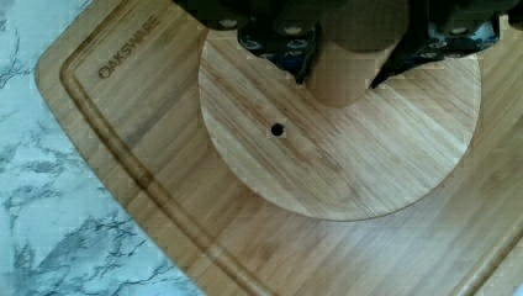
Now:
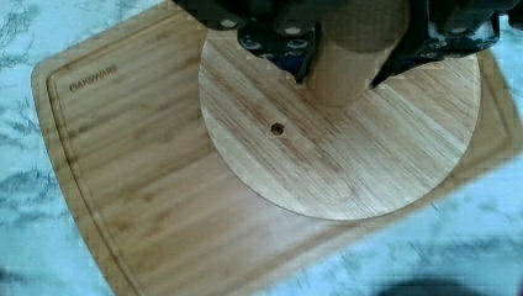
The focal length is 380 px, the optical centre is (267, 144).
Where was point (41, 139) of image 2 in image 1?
[84, 171]
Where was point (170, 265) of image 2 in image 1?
[362, 286]
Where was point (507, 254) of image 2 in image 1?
out of view
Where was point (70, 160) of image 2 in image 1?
[143, 182]
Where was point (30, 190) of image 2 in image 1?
[93, 255]
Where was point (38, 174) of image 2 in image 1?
[98, 225]
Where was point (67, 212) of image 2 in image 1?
[163, 266]
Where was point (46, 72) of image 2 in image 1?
[56, 64]
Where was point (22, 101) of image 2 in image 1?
[35, 128]
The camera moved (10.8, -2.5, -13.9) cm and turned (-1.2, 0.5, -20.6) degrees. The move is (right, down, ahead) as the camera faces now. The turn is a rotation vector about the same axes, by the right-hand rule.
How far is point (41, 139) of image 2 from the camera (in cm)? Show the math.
Match in image 1: (84, 171)
Lens distortion: small
With the camera's turn undone = (84, 171) rotated by (1.2, -0.5, 20.6) degrees = (83, 96)
Parallax in y = 96 - 139 = -43 px
Pixels from centre = 96 - 144 = -48 px
Depth = (focal length × move down - pixels from centre × move ahead) / parallax = (380 × (-2.5) - (-48) × (-13.9)) / (-43) = (-950 - 667.2) / (-43) = -1617.2 / (-43) = 37.6 cm
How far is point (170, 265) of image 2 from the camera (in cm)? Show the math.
Match in image 1: (362, 286)
Lens distortion: small
With the camera's turn undone = (362, 286) rotated by (1.2, -0.5, 20.6) degrees = (304, 300)
Parallax in x = 304 - 170 = 134 px
Pixels from centre = 304 - 267 = 37 px
Depth = (focal length × move right - pixels from centre × move ahead) / parallax = (380 × 10.8 - 37 × (-13.9)) / 134 = (4104 - (-514.3)) / 134 = 4618.3 / 134 = 34.5 cm
